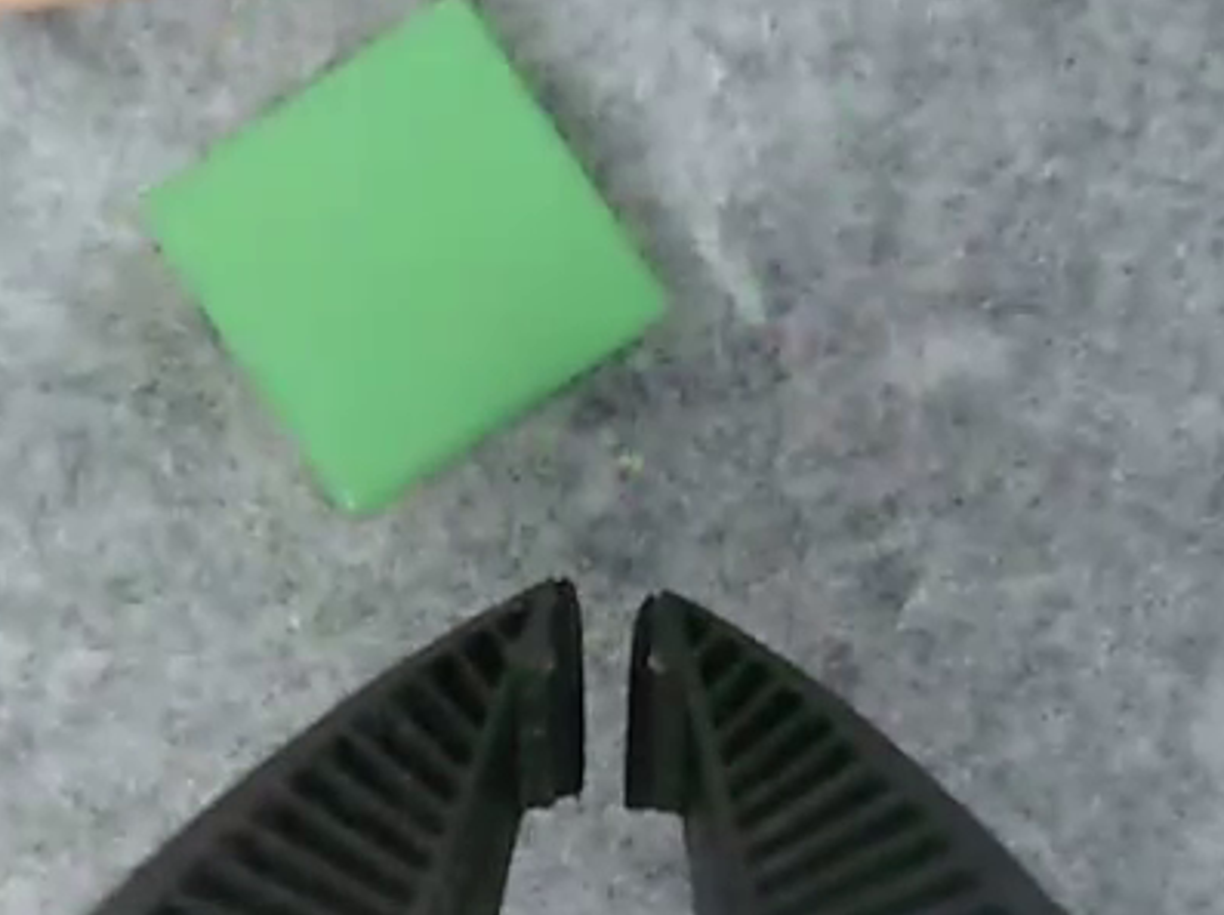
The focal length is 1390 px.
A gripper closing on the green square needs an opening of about 3.6 centimetres.
